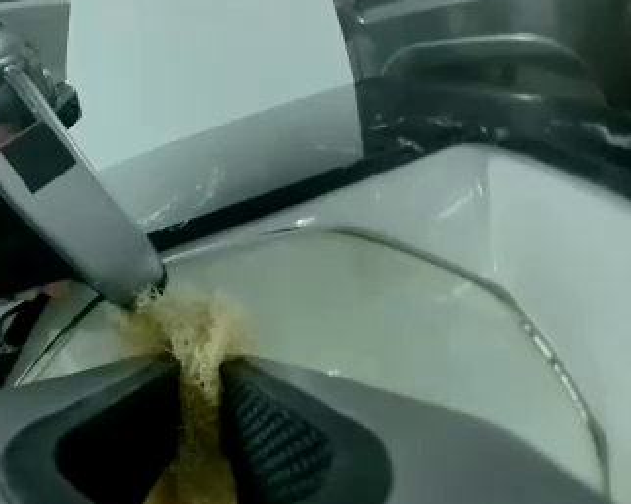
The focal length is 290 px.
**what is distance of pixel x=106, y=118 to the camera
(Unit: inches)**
Estimated at 15.5 inches.

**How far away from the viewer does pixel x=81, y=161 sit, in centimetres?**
About 7.4 centimetres.

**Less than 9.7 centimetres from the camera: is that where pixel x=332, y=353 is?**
No

